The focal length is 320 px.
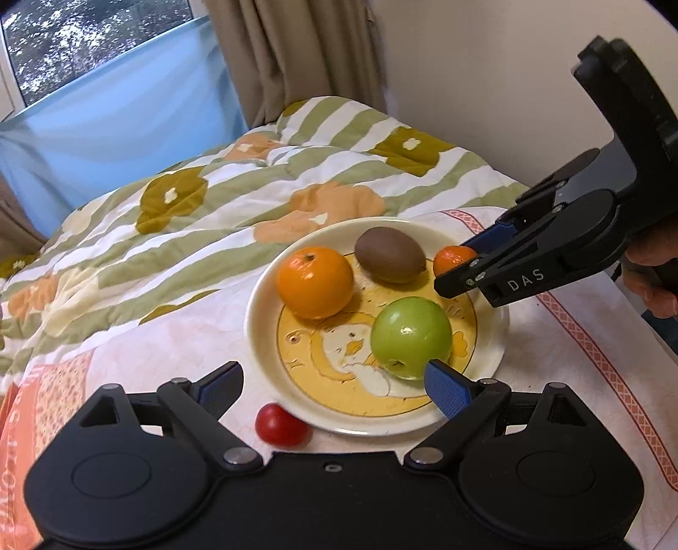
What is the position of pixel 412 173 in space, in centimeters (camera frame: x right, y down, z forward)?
(19.6, -29.9, 72.4)

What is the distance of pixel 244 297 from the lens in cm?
30.3

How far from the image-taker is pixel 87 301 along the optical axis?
614mm

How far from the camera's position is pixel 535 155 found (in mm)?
708

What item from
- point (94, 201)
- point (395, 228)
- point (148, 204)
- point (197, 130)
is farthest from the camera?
point (197, 130)

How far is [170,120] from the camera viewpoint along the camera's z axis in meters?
1.077

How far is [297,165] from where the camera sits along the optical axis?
2.507 ft

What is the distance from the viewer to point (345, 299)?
246 millimetres

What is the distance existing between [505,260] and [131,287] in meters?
0.752

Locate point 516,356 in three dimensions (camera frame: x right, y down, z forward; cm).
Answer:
(14.4, 4.9, 21.5)

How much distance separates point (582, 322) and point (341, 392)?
8.70 inches

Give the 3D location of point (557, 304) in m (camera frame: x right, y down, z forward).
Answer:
(0.204, 0.010, 0.234)

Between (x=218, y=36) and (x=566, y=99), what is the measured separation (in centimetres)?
113.0

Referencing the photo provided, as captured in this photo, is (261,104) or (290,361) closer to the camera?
(290,361)

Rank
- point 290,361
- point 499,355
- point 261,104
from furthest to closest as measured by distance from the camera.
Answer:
point 261,104
point 290,361
point 499,355

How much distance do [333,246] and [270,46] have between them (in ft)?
3.317

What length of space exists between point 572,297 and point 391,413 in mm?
202

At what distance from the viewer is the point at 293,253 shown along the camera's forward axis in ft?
0.840

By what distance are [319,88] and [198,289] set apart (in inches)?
37.08

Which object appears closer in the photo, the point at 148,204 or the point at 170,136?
the point at 148,204

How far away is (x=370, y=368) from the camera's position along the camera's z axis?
0.743 ft

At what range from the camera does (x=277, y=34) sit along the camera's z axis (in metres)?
0.802

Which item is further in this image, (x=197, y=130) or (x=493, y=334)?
(x=197, y=130)
